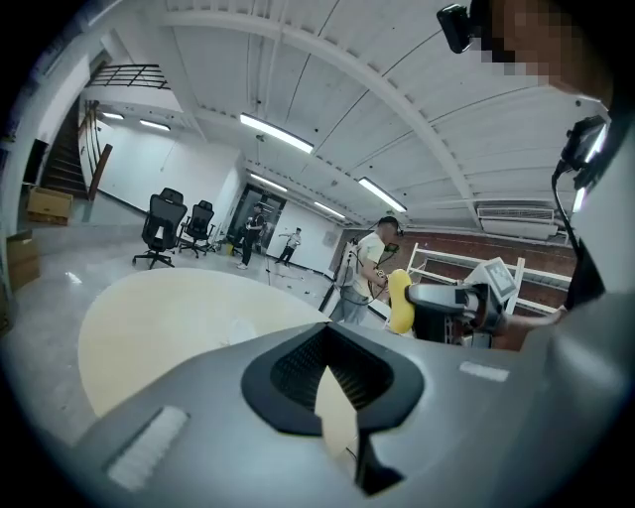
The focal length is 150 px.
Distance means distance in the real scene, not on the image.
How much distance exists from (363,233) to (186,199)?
5.788 meters

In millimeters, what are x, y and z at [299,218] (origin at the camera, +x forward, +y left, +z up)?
(5179, 749, 1186)

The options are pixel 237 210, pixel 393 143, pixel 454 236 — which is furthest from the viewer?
pixel 237 210

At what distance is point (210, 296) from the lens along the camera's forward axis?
57.0cm

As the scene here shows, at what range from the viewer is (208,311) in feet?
1.544

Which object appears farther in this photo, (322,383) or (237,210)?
(237,210)

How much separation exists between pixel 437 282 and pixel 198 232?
5555 millimetres

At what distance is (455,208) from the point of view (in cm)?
246.8

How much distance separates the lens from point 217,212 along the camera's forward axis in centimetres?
377.4

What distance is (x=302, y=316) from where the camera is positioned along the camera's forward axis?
77.2 centimetres

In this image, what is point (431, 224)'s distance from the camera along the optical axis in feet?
11.567

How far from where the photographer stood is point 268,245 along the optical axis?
5129mm

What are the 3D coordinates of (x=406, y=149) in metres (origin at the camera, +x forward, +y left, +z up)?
(1.807, -1.291, 1.552)

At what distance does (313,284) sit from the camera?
468.2 cm

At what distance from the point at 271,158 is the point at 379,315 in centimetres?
527.8

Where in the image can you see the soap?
(398, 300)

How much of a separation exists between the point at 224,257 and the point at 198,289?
365.2cm

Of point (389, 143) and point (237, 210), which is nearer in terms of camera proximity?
point (389, 143)
